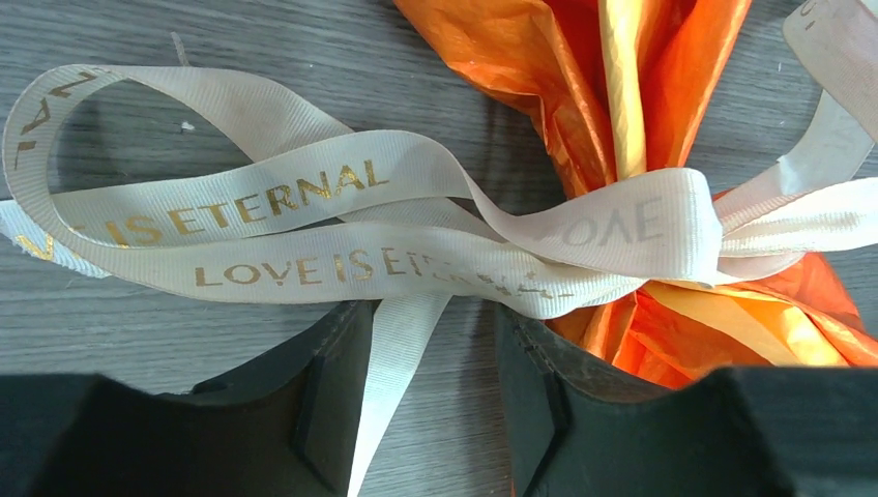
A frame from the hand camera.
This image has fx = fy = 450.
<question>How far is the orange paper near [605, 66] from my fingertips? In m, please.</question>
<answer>0.088 m</answer>
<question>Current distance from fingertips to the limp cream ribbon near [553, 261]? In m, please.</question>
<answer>0.049 m</answer>
